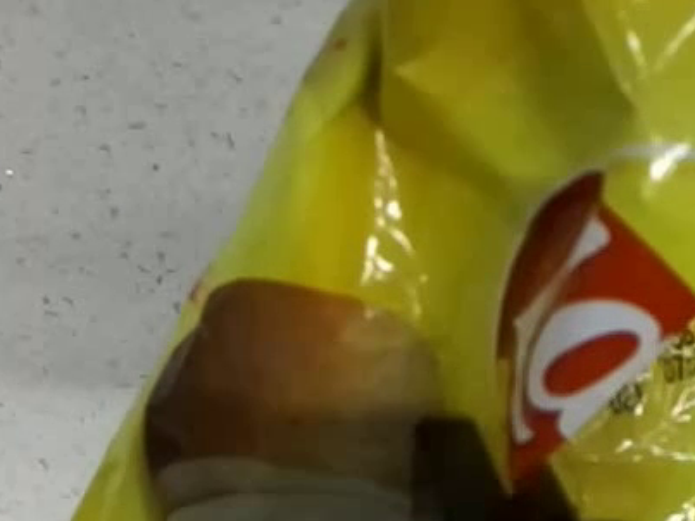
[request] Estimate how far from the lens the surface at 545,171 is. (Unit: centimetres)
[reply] 14.6
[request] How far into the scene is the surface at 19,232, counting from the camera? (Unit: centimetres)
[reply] 31.0
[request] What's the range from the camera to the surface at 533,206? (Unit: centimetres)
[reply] 14.7
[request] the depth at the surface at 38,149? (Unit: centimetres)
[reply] 29.8
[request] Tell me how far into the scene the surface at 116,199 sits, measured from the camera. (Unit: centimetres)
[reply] 30.5
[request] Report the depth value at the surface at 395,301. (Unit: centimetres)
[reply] 16.0
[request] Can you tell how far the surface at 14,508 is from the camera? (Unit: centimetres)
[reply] 35.9
